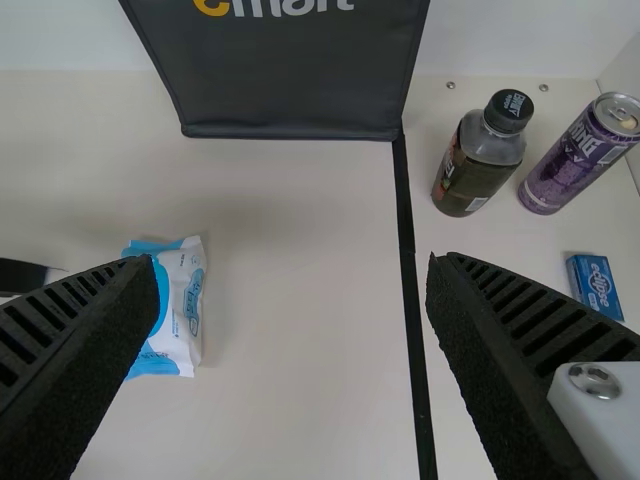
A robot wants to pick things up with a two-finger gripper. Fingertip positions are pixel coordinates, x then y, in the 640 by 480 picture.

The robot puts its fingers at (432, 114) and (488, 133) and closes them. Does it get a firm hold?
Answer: No

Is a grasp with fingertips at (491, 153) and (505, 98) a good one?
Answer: Yes

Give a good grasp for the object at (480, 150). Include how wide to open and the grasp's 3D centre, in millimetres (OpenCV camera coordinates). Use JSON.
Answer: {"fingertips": [[464, 103], [525, 155]], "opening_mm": 79, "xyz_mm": [168, -107, 378]}

